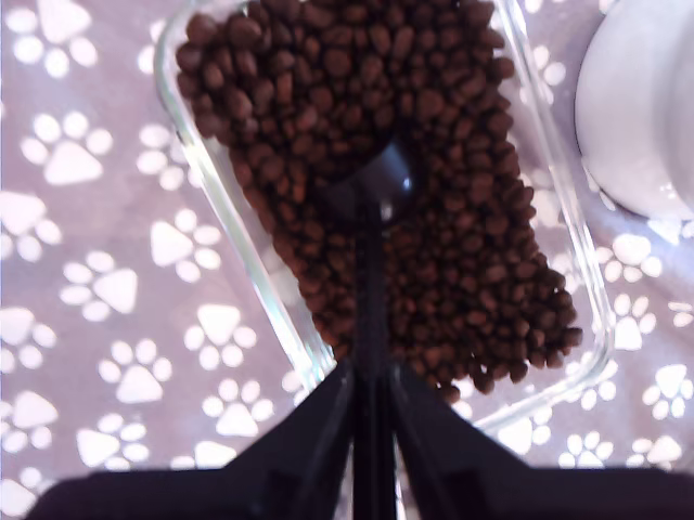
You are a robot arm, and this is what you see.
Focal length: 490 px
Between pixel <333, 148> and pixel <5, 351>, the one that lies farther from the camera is pixel <5, 351>.
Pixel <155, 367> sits 9.2 in from the camera.
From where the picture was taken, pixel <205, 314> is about 9.1 in away.
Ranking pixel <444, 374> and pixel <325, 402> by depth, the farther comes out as pixel <444, 374>.
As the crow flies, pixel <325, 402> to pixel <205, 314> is 5.7 in.
